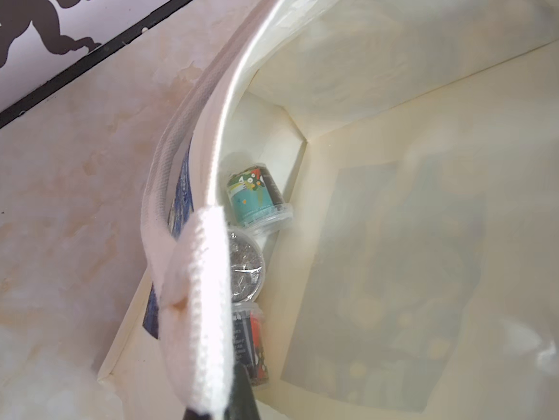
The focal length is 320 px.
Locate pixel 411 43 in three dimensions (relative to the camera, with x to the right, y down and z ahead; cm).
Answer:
(10.0, -12.4, 28.1)

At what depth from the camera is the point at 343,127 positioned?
388mm

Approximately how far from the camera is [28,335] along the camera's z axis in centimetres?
28.3

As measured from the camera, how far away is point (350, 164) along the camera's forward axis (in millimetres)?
374

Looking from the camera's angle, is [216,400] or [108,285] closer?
[216,400]

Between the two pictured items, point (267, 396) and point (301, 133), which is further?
point (301, 133)

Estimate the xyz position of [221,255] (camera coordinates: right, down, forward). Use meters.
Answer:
(-0.015, 0.010, 0.077)

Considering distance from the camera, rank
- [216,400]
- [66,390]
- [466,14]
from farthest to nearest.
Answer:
1. [66,390]
2. [466,14]
3. [216,400]

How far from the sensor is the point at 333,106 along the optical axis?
1.205 ft

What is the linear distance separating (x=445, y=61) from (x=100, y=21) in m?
0.45

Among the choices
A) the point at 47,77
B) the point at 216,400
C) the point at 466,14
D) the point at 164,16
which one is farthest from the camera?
the point at 164,16

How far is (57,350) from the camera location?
288mm

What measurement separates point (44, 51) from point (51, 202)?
20.7 centimetres

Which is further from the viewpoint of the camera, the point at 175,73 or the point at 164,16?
the point at 164,16

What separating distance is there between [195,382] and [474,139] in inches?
11.96

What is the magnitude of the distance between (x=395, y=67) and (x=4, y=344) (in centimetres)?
44.5

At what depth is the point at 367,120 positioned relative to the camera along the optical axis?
1.215 ft

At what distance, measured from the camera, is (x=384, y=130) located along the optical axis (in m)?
0.36

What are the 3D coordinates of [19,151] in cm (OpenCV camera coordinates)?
(-32.2, -6.9, 34.3)

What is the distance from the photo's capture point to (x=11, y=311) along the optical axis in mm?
285

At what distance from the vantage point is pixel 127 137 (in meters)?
0.39

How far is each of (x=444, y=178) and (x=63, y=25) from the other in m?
0.49

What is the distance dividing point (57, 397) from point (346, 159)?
37.4cm
